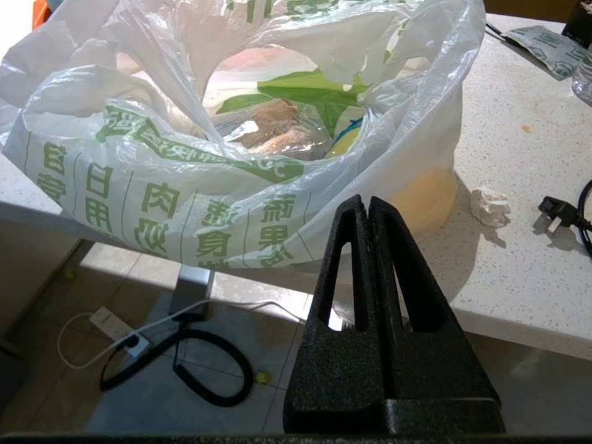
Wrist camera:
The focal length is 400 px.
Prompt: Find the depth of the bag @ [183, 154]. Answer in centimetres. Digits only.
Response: 34.2

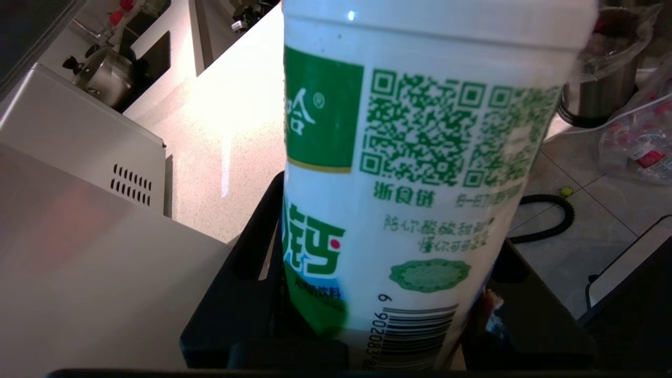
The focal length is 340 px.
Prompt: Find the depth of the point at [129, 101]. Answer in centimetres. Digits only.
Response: 115.1

